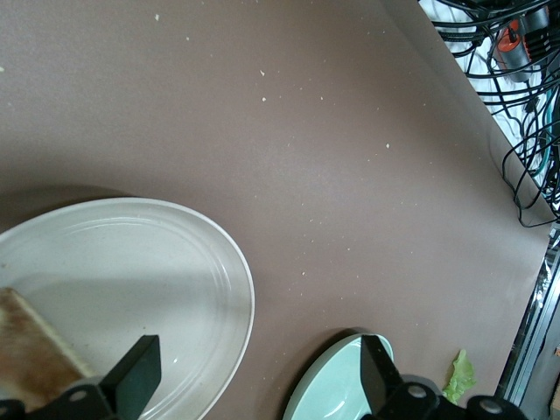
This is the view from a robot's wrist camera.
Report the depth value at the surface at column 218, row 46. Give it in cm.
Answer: Around 23.7 cm.
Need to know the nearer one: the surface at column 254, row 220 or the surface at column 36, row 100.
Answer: That would be the surface at column 36, row 100.
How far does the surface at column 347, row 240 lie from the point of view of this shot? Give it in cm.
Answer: About 38.8 cm.
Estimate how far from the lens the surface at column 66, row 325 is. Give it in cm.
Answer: 20.8 cm or so.
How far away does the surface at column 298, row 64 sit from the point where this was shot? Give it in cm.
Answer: Approximately 28.6 cm.
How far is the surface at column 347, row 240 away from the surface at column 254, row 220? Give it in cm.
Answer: Close to 13.9 cm.
